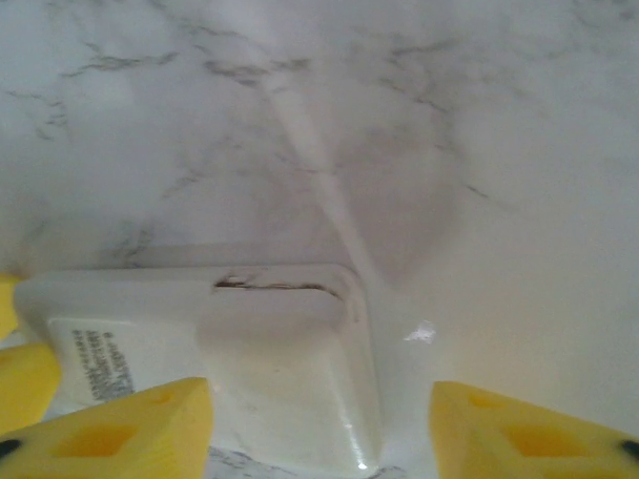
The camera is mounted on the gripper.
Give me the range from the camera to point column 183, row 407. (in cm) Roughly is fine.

approx. 8 cm

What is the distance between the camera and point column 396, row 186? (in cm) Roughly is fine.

approx. 9 cm

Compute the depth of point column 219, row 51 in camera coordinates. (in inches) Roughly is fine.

approx. 4 in

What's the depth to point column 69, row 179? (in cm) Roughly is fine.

approx. 14 cm

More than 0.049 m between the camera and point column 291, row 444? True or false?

true

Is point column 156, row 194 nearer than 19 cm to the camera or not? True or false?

true

